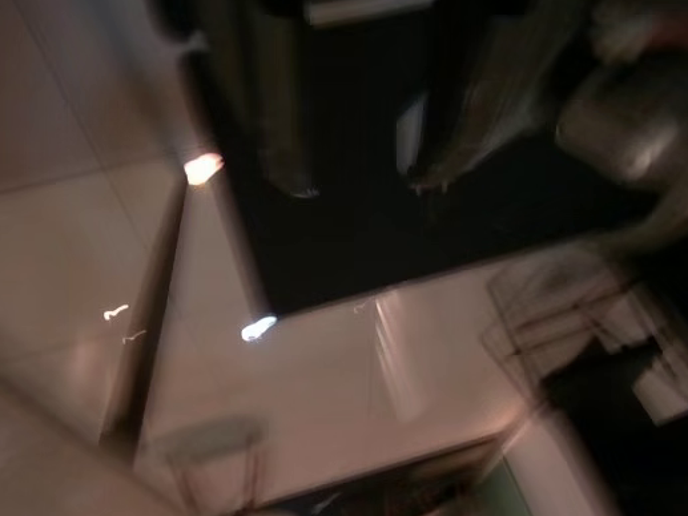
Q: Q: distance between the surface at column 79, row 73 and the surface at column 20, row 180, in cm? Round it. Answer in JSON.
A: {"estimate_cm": 26}
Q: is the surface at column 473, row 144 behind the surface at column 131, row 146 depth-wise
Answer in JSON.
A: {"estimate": false}
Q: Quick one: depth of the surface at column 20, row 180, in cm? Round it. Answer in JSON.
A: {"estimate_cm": 95}
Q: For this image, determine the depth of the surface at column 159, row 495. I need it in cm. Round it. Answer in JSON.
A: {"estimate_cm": 40}
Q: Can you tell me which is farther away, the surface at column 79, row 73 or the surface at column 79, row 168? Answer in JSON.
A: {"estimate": "surface at column 79, row 168"}
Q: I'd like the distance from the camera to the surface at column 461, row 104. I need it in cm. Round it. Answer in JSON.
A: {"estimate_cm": 8}
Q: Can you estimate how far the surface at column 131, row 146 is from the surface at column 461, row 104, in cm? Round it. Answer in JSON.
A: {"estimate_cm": 100}
